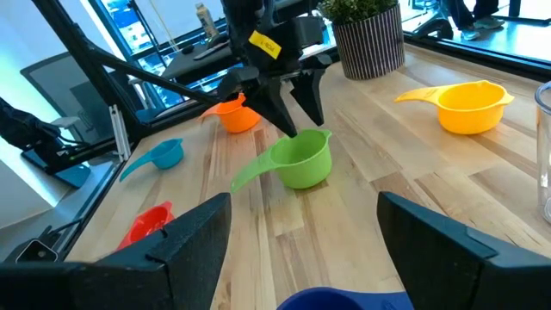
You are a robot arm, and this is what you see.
Q1. Report the point-to-point distance between the point at (x=352, y=136) and the point at (x=523, y=89).
(A) 14.7 cm
(B) 23.3 cm
(C) 37.1 cm
A1. B

Q2. Need the camera-distance difference: the point at (x=374, y=152) minus the point at (x=442, y=173).
(A) 3.4 cm
(B) 13.4 cm
(C) 6.7 cm
A2. C

Q3. Not the pixel distance, the real one: how far is the point at (x=442, y=173) from the point at (x=374, y=152)?
(A) 8.8 cm
(B) 13.0 cm
A3. A

Q4. Report the point-to-point distance between the point at (x=282, y=71) and the point at (x=387, y=178).
(A) 4.1 cm
(B) 8.8 cm
(C) 1.9 cm
(D) 18.8 cm
A4. D

Q5. Guess how far the point at (x=282, y=71) is from the lens.
(A) 18.3 cm
(B) 36.5 cm
A5. B

